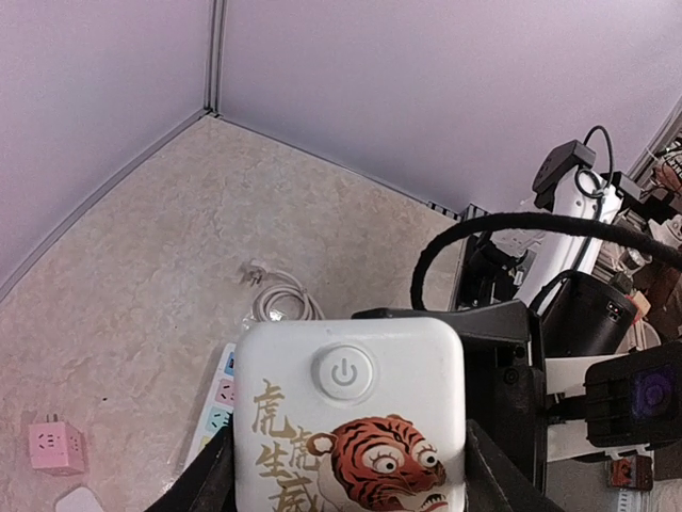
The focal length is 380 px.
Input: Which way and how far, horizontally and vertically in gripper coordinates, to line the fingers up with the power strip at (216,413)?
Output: Left by 0.162 m, then down by 0.289 m
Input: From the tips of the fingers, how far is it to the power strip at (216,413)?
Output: Approx. 0.413 m
